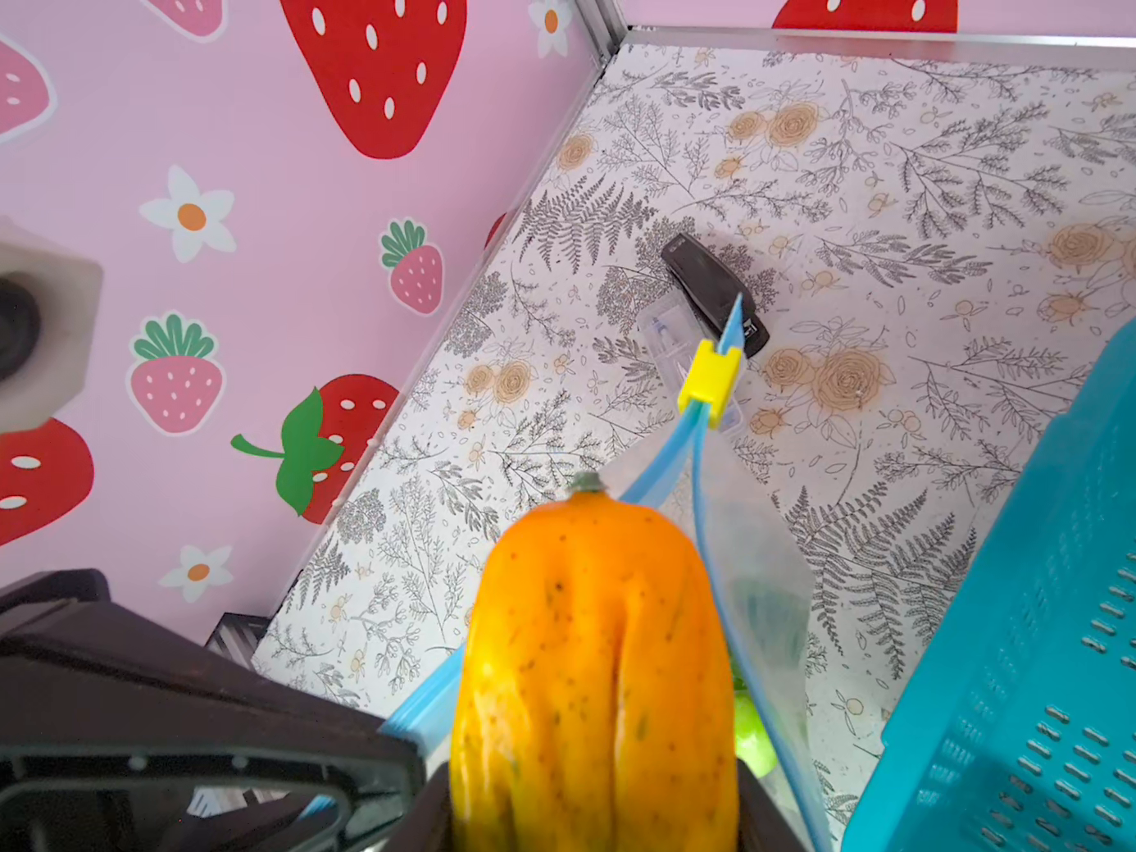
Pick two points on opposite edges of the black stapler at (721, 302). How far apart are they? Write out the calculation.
Actual span ≈ 10.7 cm
Opposite edges: (670, 239), (760, 349)
Span in pixels = √((760 - 670)² + (349 - 239)²) = 142 px
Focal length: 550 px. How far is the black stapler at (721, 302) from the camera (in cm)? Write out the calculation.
Distance = focal length · actual span / span in pixels = 550 · 10.7 / 142 = 41.4 cm
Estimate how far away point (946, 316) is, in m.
0.35
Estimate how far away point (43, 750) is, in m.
0.09
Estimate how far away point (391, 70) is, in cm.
49.5
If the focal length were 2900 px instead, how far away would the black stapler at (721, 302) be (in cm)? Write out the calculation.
Distance = focal length · actual span / span in pixels = 2900 · 10.7 / 142 = 218.5 cm
